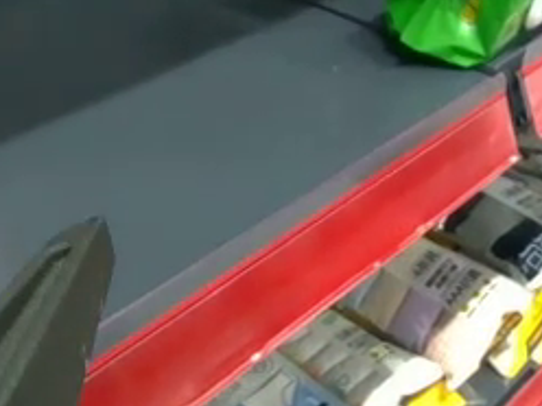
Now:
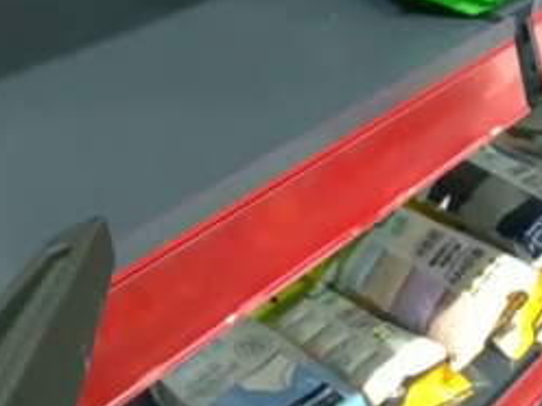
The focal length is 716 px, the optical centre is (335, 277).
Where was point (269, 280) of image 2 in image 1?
[274, 331]
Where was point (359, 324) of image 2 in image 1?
[358, 343]
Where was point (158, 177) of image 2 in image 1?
[170, 238]
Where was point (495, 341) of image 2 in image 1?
[490, 360]
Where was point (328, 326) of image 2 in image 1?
[328, 345]
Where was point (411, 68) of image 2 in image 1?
[407, 125]
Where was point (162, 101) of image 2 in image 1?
[173, 158]
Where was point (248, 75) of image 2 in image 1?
[253, 131]
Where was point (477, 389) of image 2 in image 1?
out of view
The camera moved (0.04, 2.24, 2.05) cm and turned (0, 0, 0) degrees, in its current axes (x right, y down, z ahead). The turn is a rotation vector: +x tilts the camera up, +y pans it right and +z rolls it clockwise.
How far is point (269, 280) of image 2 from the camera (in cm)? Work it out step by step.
In image 1: (274, 331)
Lens distortion: small
With the camera's turn undone = (274, 331) rotated by (0, 0, 0) degrees = (274, 331)
Parallax in y = 331 - 280 = 51 px
Pixels from centre = 331 - 277 = 54 px
Depth = (focal length * move down - pixels from centre * move ahead) / parallax = (716 * 2.24 - 54 * 2.05) / 51 = (1603.84 - 110.7) / 51 = 1493.14 / 51 = 29.3 cm
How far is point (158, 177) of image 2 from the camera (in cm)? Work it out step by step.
In image 1: (170, 238)
Lens distortion: small
With the camera's turn undone = (170, 238) rotated by (0, 0, 0) degrees = (170, 238)
Parallax in y = 238 - 177 = 61 px
Pixels from centre = 238 - 277 = -39 px
Depth = (focal length * move down - pixels from centre * move ahead) / parallax = (716 * 2.24 - (-39) * 2.05) / 61 = (1603.84 - (-79.95)) / 61 = 1683.79 / 61 = 27.6 cm
